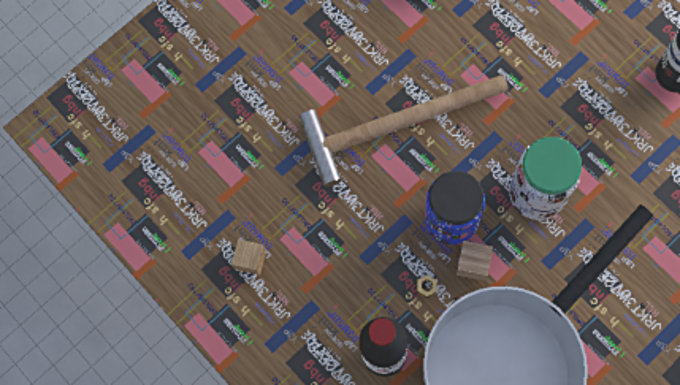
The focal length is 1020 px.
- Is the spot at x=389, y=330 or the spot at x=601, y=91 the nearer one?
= spot at x=389, y=330
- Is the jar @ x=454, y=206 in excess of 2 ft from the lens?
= yes
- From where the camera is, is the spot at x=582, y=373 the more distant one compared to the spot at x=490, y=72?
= no
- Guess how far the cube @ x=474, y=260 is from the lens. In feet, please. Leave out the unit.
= 5
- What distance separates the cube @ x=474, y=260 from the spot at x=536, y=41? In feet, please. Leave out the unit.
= 1
